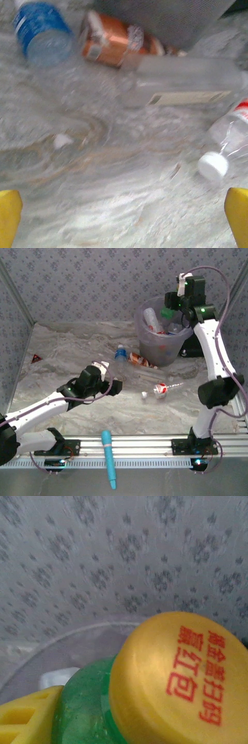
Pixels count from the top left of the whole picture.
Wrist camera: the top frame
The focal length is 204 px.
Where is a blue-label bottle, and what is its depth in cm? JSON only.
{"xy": [42, 31], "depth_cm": 22.1}
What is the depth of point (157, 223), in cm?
23.0
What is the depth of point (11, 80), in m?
0.25
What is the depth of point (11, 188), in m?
0.21
